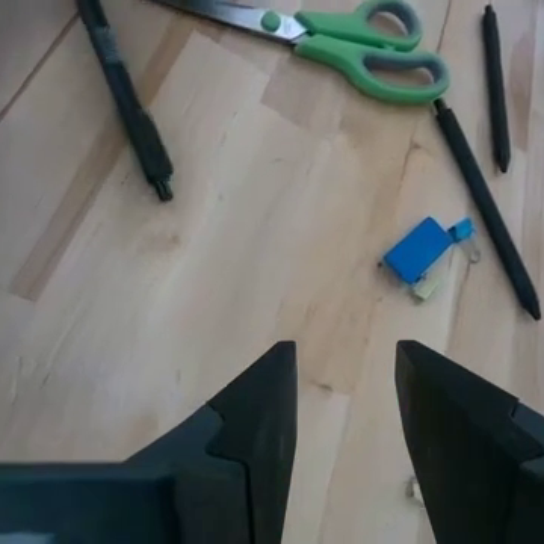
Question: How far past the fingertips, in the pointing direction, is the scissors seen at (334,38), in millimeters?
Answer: 213 millimeters

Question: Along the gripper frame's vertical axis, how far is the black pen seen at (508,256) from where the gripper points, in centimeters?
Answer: 3.1 centimeters down

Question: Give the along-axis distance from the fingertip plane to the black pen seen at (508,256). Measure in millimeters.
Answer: 176 millimeters

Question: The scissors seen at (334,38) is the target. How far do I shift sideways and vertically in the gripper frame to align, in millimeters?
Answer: 7 millimeters right and 88 millimeters up

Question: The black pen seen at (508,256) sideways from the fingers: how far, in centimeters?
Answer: 10.9 centimeters right

